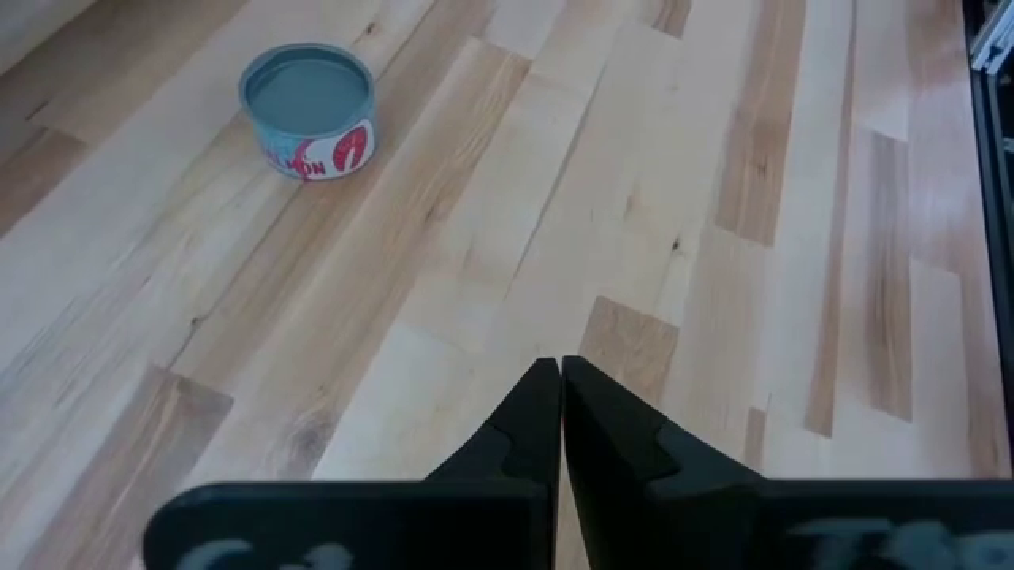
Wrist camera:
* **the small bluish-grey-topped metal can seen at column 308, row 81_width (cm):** 5.9
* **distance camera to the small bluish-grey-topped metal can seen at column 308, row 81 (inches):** 10.4
